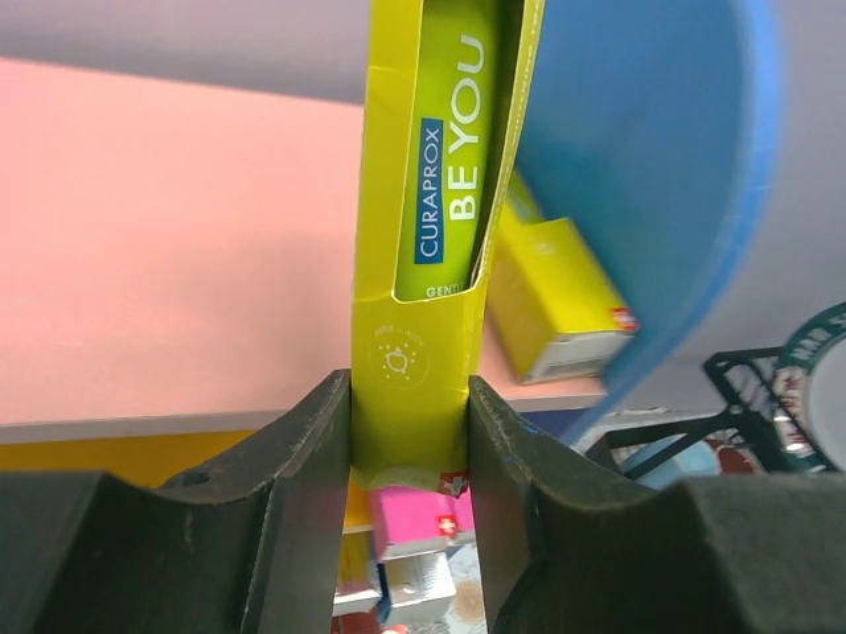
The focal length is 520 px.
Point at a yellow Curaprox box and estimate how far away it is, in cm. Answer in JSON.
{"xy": [562, 317], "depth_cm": 18.3}
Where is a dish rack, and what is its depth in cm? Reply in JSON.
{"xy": [742, 375], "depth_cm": 48.2}
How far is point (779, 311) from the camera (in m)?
0.605
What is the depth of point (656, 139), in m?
0.185
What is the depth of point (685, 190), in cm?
17.3
